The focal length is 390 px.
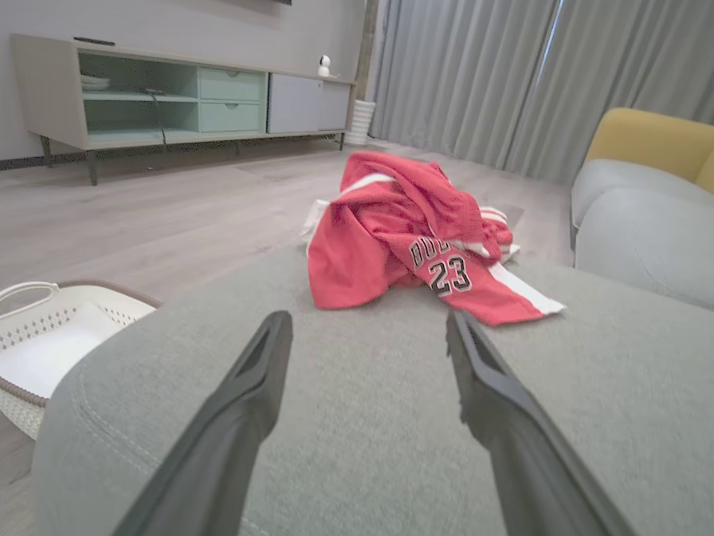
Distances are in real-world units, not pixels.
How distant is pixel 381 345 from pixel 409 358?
24 mm

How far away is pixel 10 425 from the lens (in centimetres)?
59.4

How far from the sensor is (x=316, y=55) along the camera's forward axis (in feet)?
10.092

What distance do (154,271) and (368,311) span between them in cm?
94.9

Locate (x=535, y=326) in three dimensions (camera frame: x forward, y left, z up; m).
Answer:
(0.323, -0.152, -0.050)

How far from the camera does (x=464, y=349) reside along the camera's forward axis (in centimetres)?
9.0

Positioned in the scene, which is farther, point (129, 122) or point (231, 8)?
point (231, 8)

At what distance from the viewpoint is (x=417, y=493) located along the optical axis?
19.3cm

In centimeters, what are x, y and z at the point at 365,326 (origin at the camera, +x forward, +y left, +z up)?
(30.3, -0.7, -4.6)

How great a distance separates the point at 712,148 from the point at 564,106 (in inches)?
52.24

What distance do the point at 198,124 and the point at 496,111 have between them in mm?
2702

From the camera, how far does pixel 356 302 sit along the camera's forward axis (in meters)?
0.322

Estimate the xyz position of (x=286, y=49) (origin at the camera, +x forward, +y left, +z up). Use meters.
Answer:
(2.771, 0.484, 1.512)

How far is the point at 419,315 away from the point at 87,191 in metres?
1.668

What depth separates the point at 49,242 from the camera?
3.725 feet

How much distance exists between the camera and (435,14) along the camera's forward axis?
11.714ft

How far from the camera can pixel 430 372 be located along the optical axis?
0.861 ft

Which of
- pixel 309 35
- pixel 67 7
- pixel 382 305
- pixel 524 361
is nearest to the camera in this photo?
pixel 524 361

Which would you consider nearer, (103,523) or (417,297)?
(103,523)

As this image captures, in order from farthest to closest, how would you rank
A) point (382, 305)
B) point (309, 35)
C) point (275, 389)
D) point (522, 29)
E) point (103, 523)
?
1. point (522, 29)
2. point (309, 35)
3. point (382, 305)
4. point (103, 523)
5. point (275, 389)

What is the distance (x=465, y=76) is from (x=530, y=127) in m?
0.749

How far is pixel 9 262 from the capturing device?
3.306 feet

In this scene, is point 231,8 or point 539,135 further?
point 539,135
